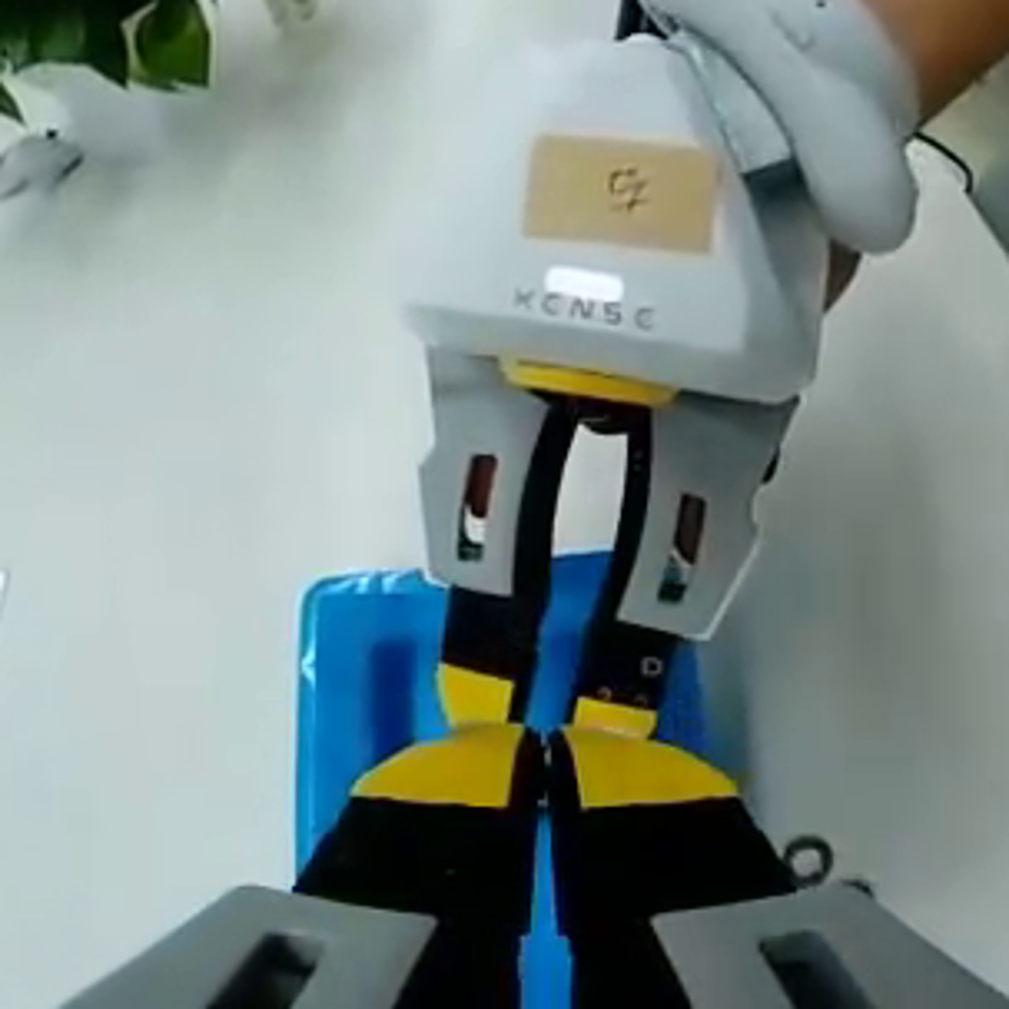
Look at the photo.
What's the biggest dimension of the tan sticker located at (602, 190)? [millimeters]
26 millimeters.
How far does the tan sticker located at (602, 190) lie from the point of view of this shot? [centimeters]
9.1 centimeters.
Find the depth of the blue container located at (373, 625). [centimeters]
23.7 centimeters.
